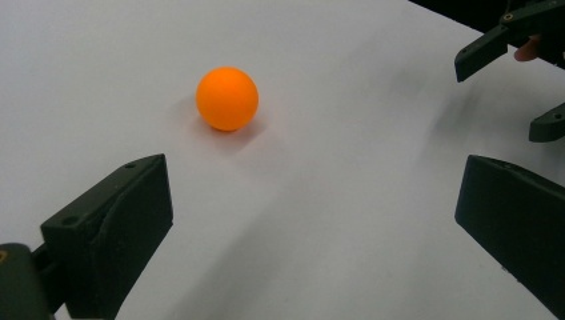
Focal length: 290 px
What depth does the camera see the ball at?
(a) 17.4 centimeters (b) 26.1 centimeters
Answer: (a) 17.4 centimeters
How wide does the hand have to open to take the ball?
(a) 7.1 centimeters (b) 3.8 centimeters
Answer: (b) 3.8 centimeters
